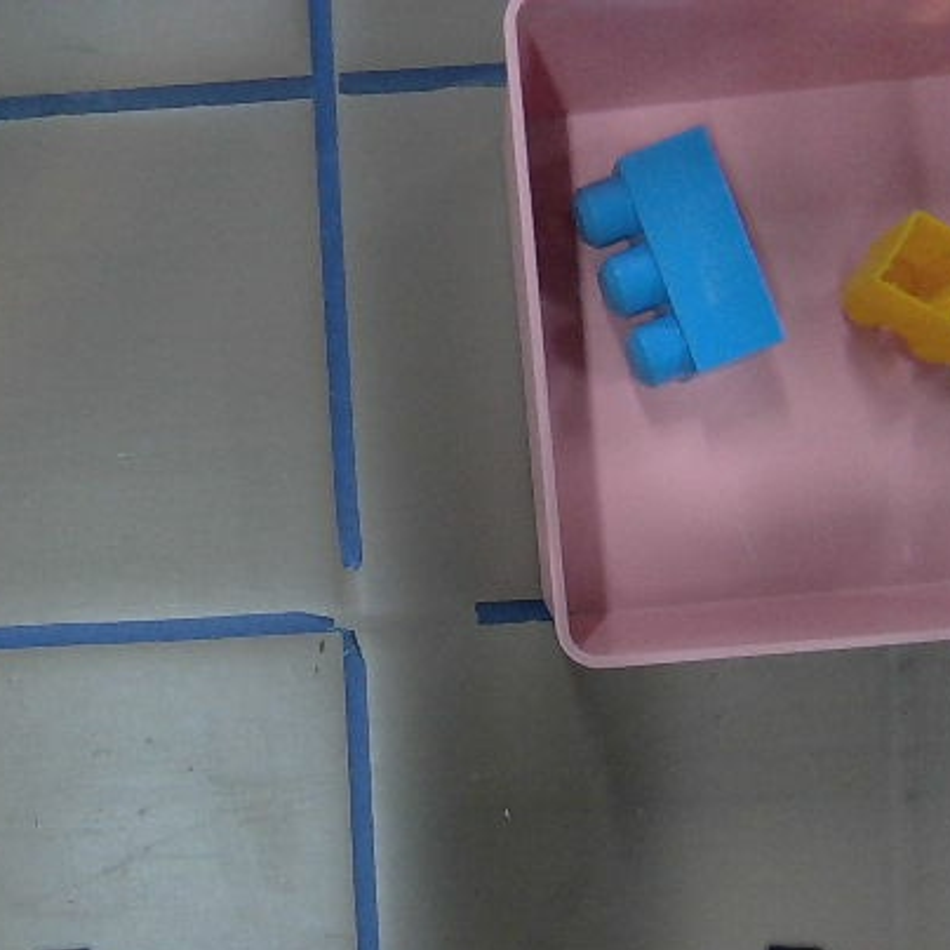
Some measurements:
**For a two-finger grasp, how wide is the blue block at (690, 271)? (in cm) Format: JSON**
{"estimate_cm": 5.9}

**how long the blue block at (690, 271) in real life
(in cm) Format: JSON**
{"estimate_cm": 9.3}

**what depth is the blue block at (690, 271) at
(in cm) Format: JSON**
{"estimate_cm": 44.7}

